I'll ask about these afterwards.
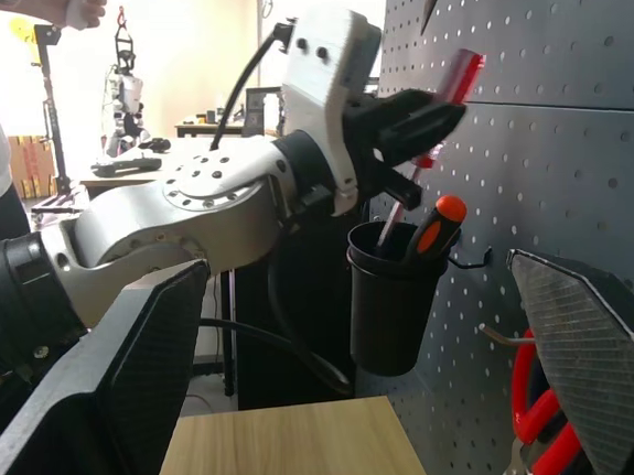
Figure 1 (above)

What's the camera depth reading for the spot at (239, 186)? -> Around 221 mm.
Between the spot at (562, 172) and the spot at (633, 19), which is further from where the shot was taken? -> The more distant is the spot at (562, 172).
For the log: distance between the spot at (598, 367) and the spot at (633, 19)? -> They're about 221 mm apart.
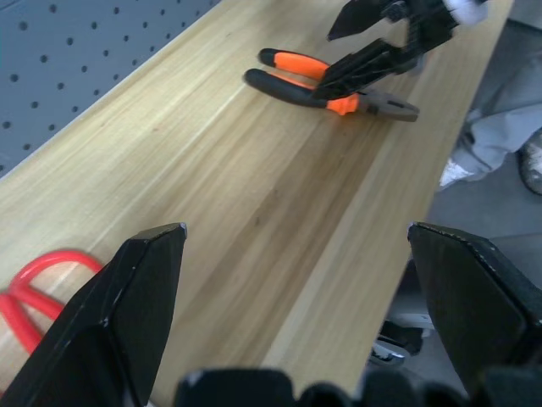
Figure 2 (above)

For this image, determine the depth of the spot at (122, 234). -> Roughly 241 mm from the viewpoint.
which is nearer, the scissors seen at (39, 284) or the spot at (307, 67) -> The scissors seen at (39, 284) is closest.
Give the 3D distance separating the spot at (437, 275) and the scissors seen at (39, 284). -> approx 238 mm
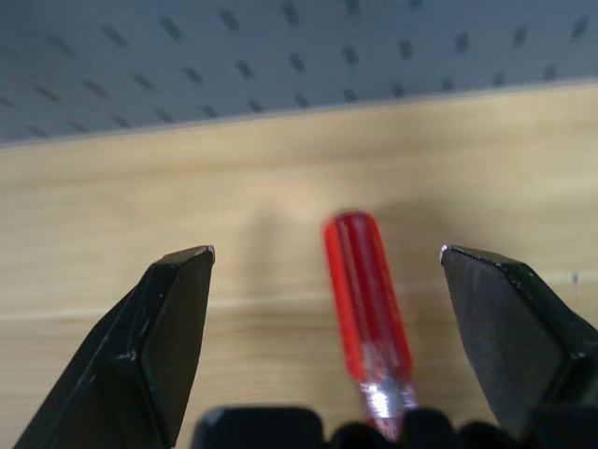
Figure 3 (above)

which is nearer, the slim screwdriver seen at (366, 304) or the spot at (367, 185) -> The slim screwdriver seen at (366, 304) is closest.
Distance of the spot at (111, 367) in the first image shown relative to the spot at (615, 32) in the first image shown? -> About 277 mm, straight-line.
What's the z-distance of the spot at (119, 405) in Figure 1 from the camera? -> It's about 65 mm away.
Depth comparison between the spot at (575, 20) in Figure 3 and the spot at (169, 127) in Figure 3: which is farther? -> The more distant is the spot at (169, 127) in Figure 3.
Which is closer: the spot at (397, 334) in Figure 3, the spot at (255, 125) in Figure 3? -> The spot at (397, 334) in Figure 3 is nearer the lens.
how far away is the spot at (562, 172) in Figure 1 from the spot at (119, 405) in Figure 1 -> My estimate is 276 mm.
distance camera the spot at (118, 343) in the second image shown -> I'd estimate 62 mm.
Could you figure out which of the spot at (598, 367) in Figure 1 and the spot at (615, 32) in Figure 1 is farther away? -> the spot at (615, 32) in Figure 1
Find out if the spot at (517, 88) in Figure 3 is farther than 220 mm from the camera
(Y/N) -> N
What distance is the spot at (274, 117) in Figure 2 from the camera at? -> About 308 mm from the camera.
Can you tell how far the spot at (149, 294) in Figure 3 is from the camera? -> Depth: 71 mm.
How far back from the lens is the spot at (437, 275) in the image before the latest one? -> Somewhere near 89 mm.
